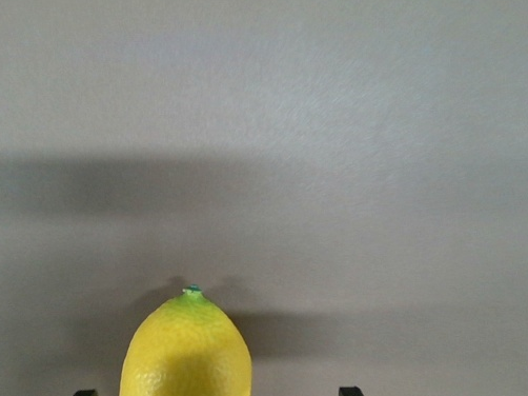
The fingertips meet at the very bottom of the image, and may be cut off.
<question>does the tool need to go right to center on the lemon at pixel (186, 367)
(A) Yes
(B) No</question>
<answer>(B) No</answer>
